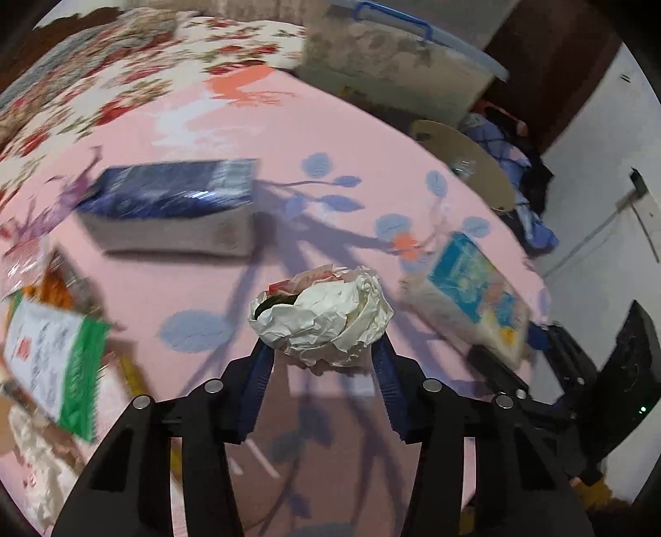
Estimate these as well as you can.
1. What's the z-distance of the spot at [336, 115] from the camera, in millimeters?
About 275 mm.
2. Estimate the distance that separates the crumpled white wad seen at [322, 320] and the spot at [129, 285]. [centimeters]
About 13.2 cm.
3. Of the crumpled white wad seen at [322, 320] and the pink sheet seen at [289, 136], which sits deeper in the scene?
The pink sheet.
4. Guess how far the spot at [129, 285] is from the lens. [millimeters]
About 131 mm.
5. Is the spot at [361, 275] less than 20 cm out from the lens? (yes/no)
Yes.
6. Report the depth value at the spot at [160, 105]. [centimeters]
About 24.6 cm.
